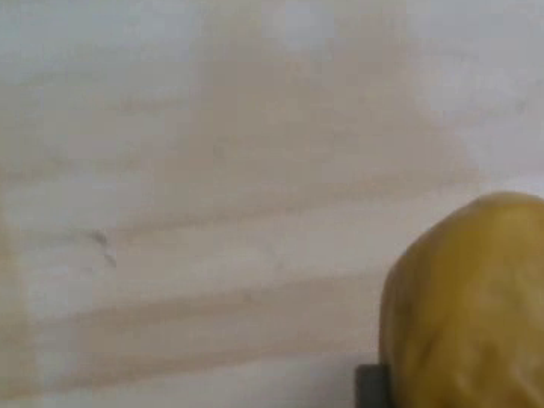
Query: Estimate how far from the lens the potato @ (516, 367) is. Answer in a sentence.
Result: In this image, the depth of the potato @ (516, 367) is roughly 148 mm.
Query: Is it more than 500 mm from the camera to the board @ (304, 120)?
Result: no
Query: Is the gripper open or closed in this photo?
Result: It cannot be determined.
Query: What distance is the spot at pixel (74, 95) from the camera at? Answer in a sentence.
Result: Along the camera's viewing axis, the spot at pixel (74, 95) is 323 mm out.
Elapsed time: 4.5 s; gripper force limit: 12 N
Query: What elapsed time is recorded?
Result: The recorded elapsed time is 4.5 s.
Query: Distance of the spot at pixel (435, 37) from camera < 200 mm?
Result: no
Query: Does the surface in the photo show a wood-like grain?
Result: Yes, it does.
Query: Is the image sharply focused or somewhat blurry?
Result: Somewhat blurry.
